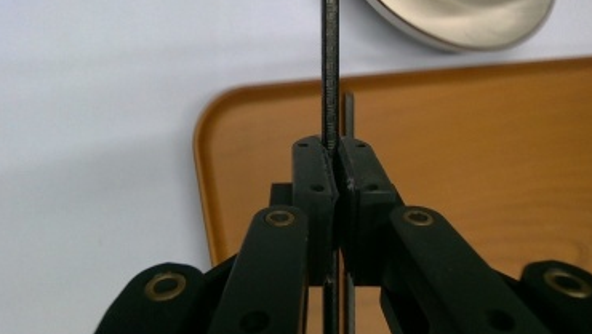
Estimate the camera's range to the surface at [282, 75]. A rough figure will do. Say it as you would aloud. two hundred eleven millimetres
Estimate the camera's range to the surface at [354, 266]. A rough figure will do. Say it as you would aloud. seventy-nine millimetres
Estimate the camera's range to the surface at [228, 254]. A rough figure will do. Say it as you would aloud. one hundred eighty millimetres
